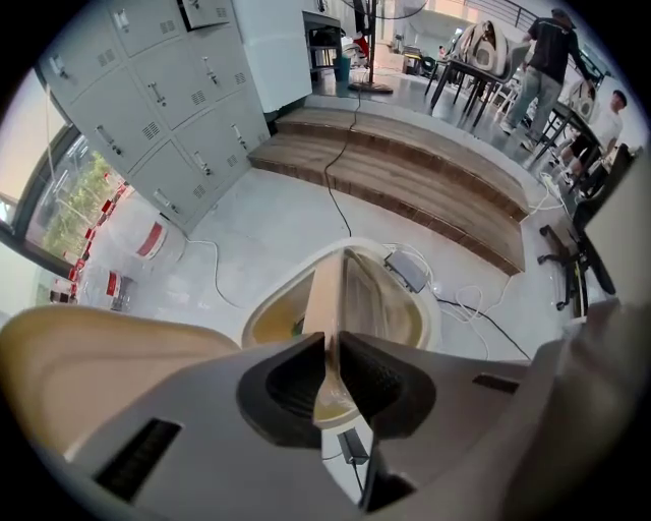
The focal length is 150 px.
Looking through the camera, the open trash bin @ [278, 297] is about 21.8 cm away.
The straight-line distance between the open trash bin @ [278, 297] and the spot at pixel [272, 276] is 46.2 cm.
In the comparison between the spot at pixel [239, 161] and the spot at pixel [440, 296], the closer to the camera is the spot at pixel [440, 296].
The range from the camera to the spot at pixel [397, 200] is 65.4 cm.
